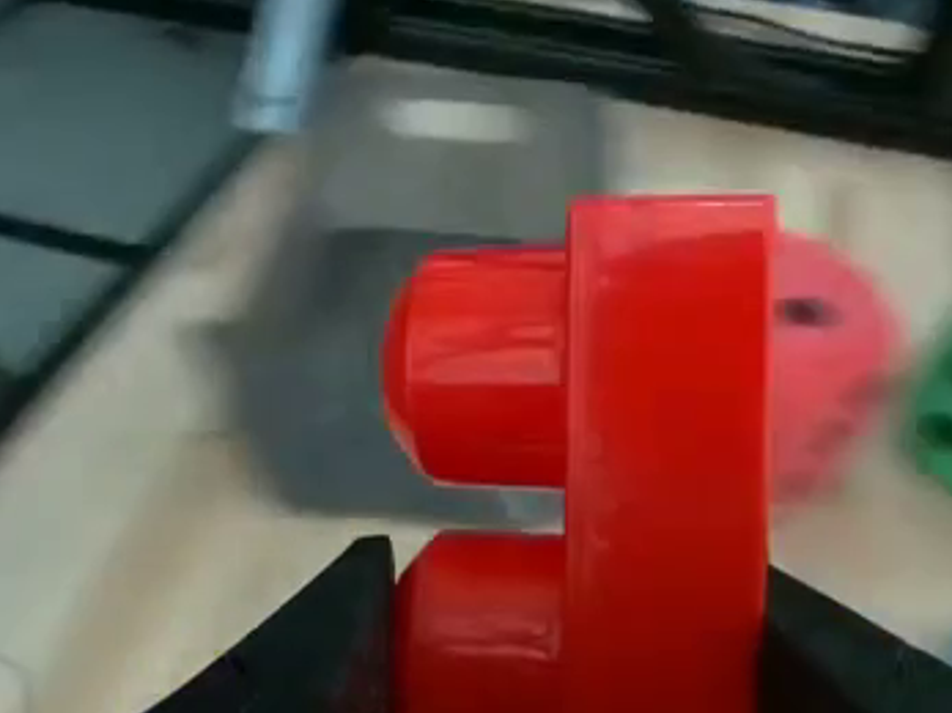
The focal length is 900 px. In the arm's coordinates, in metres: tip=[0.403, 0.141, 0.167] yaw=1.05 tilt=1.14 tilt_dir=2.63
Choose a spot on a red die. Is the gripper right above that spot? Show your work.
Red die: at (824, 360)
Spot straight below the gripper: (558, 584)
Gap right in the picture: about 0.100 m
Gap up in the picture: about 0.152 m
Picture right, in the arm's axes = (cos(yaw), sin(yaw)) = (cos(1.05), sin(1.05)) = (0.498, 0.867)
Picture up, in the arm's axes = (-sin(yaw), cos(yaw)) = (-0.867, 0.498)
Move = gap right * picture right + gap up * picture up = 0.100 * (0.498, 0.867) + 0.152 * (-0.867, 0.498) = (-0.082, 0.162) m
Goal = tip + move = (0.403, 0.141) + (-0.082, 0.162) = (0.321, 0.303) m
Distance to move = sqrt((-0.082)^2 + 0.162^2) = 0.182 m
Lined up (within 0.02 m)? 0.182 >= 0.02, so no
